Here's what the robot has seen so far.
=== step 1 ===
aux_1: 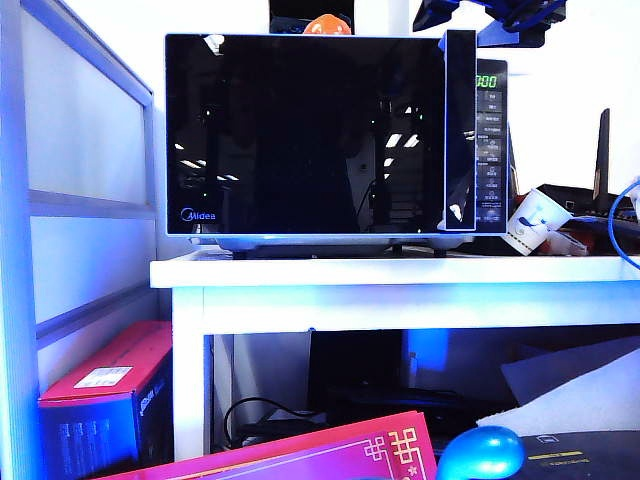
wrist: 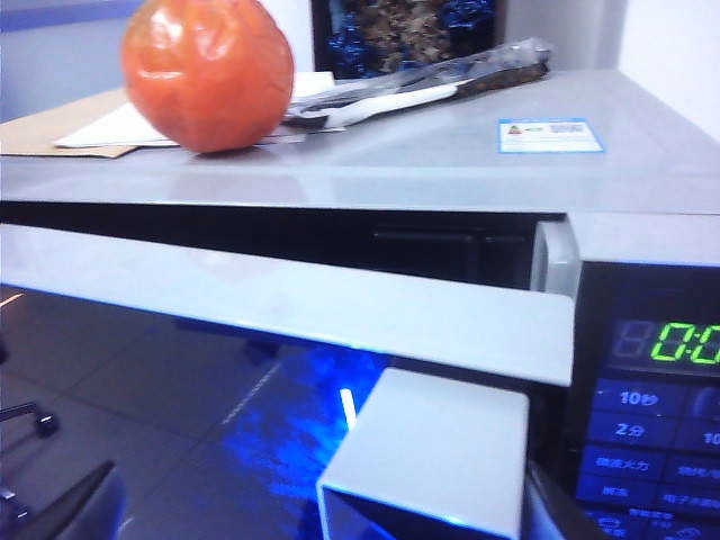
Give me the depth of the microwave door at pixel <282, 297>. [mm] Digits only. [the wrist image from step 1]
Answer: 145
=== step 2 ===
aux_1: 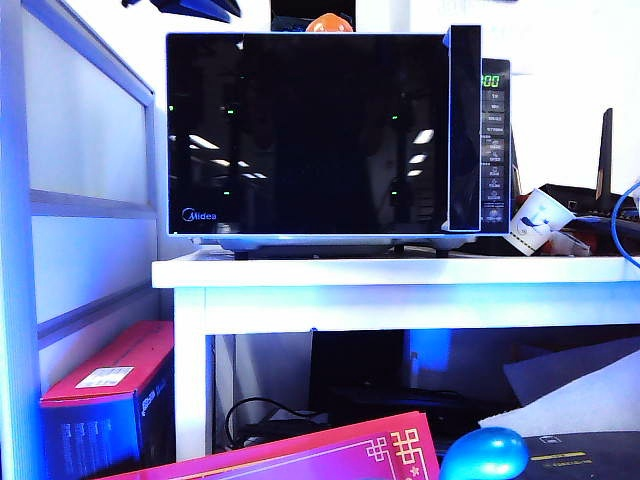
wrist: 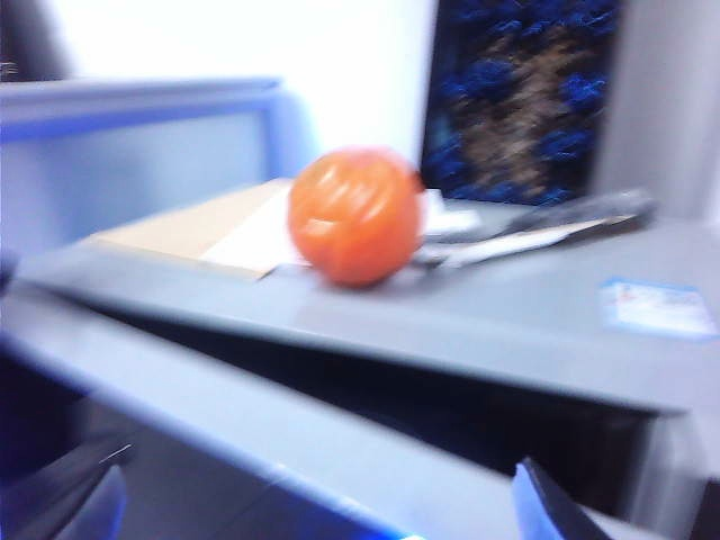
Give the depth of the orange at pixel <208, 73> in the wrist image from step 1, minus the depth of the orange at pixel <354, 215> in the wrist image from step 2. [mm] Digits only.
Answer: -35
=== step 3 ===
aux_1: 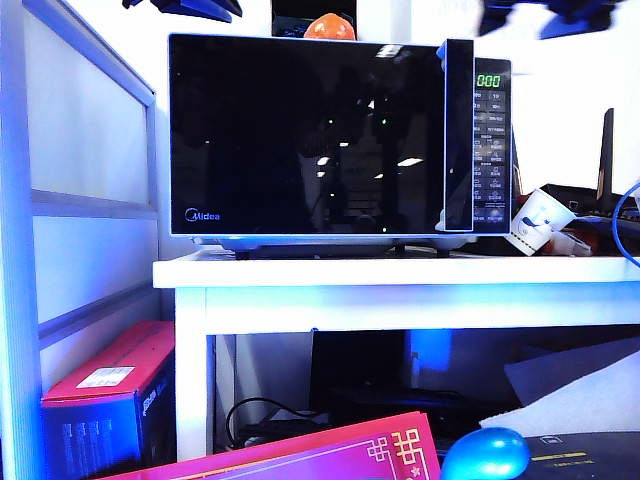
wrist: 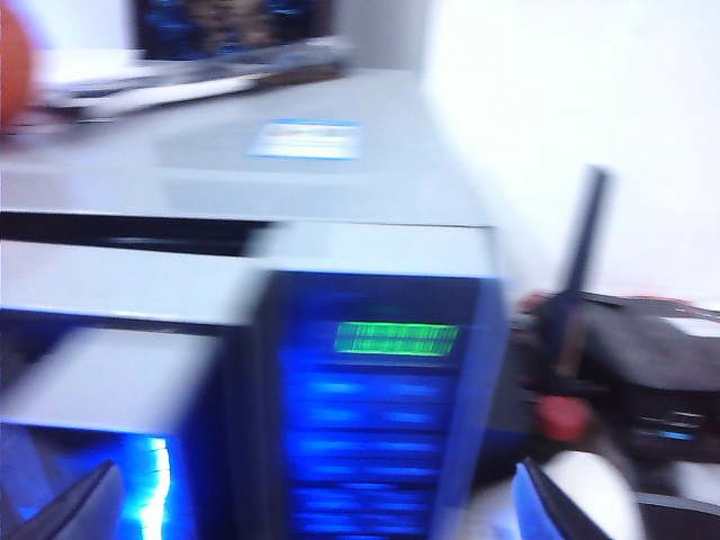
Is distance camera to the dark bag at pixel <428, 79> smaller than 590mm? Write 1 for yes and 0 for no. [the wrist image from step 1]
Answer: 1
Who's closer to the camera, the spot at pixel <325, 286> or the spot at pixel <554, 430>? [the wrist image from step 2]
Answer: spot at pixel <554, 430>
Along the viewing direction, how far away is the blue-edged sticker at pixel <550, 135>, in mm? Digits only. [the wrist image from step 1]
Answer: 268
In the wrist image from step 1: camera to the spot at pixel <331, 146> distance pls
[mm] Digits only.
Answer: 274
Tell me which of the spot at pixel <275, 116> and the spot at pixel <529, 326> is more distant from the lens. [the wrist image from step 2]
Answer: spot at pixel <275, 116>
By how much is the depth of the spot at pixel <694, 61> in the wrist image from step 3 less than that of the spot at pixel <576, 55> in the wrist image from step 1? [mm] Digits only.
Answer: 141
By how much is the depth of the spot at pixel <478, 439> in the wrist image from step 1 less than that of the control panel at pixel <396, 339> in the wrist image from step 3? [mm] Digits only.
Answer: 86
